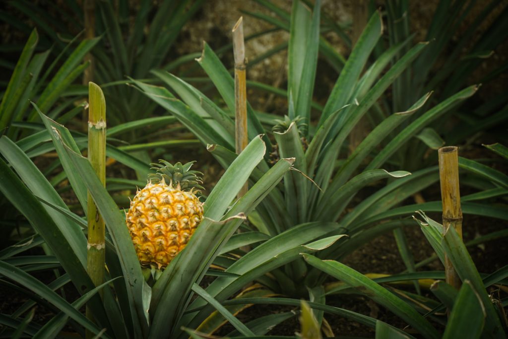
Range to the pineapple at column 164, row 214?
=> It's 119.7 cm away.
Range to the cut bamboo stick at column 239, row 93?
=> It's 136.1 cm away.
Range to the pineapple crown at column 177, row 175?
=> It's 127.1 cm away.
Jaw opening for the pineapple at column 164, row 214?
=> About 11.8 cm.
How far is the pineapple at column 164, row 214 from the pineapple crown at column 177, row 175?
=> ~9.9 cm
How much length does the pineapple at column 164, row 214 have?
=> It measures roughly 17.7 cm.
